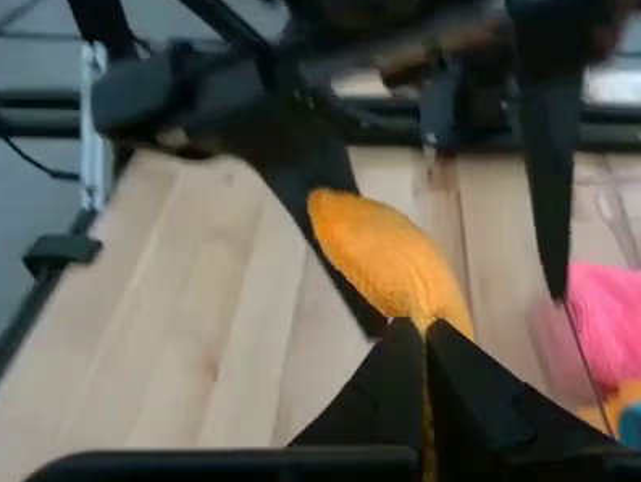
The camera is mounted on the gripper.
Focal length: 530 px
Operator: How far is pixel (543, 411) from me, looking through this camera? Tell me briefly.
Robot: Around 0.065 m.
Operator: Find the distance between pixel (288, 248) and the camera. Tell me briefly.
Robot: Close to 0.458 m.
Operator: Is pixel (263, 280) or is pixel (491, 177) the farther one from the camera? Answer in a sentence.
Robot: Pixel (491, 177), it's more distant.
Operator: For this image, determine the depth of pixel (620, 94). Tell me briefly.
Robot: About 0.598 m from the camera.
